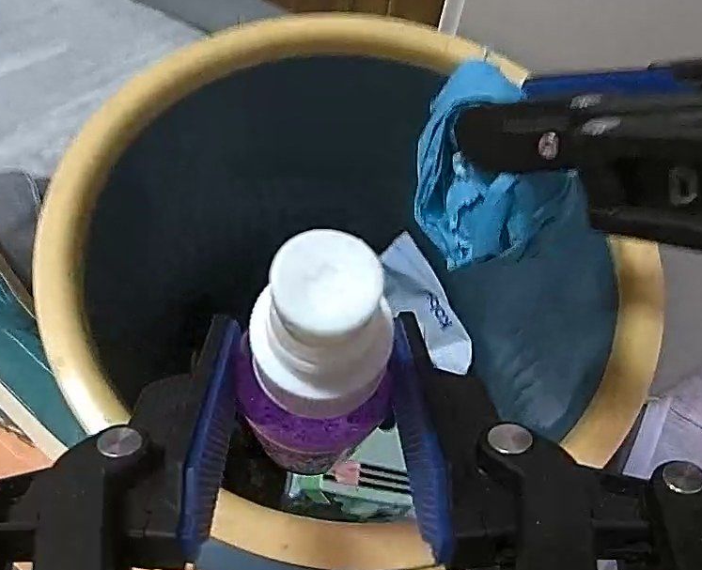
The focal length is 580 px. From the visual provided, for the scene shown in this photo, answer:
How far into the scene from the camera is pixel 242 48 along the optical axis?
26.6 centimetres

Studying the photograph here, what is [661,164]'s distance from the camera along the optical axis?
0.258 ft

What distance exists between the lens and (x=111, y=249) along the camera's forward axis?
238 millimetres

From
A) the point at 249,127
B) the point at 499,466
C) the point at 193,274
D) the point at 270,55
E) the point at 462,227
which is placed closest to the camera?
the point at 499,466

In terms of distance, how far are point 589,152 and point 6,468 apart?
0.216 meters

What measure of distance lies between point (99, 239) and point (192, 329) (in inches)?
5.00

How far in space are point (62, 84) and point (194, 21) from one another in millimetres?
178

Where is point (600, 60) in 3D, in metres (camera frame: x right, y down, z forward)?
(0.140, -0.118, 0.280)

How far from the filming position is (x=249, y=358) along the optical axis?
0.112 m

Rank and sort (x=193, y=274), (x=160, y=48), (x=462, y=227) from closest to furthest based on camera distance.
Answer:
(x=462, y=227) < (x=193, y=274) < (x=160, y=48)

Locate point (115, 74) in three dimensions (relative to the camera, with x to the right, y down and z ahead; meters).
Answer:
(-0.272, -0.237, 0.595)

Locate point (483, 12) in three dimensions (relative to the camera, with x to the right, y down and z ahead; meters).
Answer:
(0.078, -0.153, 0.298)

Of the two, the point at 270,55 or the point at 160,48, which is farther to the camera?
the point at 160,48

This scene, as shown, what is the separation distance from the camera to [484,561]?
7.3cm

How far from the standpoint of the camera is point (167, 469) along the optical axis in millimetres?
78

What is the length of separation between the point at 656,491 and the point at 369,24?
0.879 feet

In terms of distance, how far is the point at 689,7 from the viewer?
0.226 m

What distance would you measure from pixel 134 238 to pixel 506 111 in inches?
7.47

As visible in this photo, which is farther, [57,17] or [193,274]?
[57,17]

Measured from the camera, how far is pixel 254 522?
164 mm

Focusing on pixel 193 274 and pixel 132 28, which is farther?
pixel 132 28

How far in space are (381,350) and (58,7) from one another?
776 mm

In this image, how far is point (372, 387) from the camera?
0.104 meters
